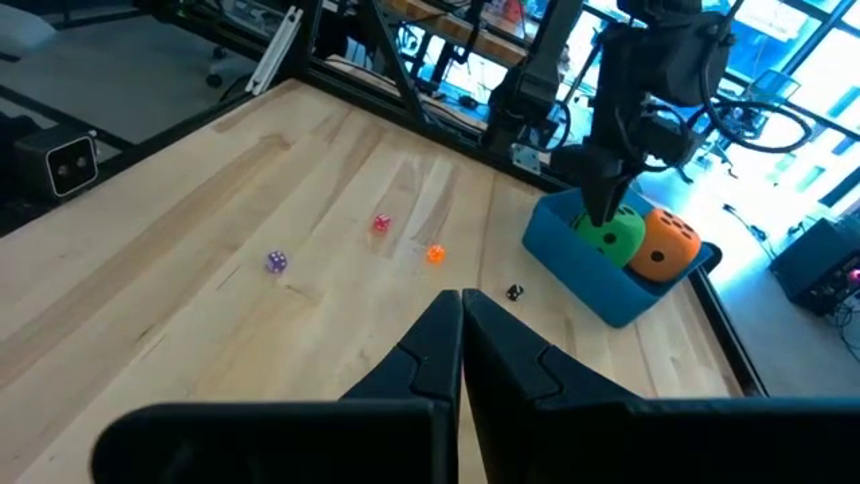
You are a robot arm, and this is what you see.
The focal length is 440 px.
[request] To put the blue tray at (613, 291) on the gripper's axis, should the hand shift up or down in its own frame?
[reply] down
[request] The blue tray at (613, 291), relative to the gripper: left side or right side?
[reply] right
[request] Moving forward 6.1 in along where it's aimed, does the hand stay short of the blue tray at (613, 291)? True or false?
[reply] true
